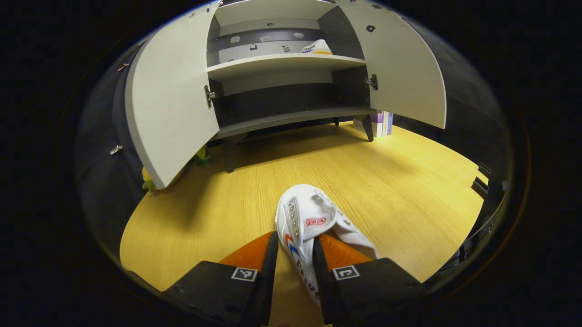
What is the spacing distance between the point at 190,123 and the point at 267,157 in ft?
0.867

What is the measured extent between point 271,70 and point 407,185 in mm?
544

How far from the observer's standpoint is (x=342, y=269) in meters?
0.065

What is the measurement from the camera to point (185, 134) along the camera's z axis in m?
0.162

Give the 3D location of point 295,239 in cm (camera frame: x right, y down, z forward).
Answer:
(0.5, 9.0, 13.6)

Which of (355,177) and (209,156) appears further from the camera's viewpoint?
(209,156)

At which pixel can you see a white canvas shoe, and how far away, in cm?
(309,222), 14.8 cm

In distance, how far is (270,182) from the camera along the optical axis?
12.35 inches

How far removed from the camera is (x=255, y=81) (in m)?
0.485

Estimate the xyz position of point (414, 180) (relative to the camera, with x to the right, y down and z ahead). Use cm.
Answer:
(27.7, 4.0, 23.5)

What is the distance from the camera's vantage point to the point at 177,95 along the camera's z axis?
135mm

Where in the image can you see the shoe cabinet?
[282,63]

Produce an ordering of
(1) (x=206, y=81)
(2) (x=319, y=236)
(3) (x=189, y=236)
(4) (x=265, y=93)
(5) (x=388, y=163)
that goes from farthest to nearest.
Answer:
(4) (x=265, y=93)
(5) (x=388, y=163)
(1) (x=206, y=81)
(3) (x=189, y=236)
(2) (x=319, y=236)

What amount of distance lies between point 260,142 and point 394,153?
0.475m

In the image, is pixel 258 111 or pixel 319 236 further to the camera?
pixel 258 111

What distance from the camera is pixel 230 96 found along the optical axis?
492 mm

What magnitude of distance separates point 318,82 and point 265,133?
35.8 cm

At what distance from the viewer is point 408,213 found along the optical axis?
17.3cm

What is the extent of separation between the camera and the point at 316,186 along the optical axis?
11.01 inches
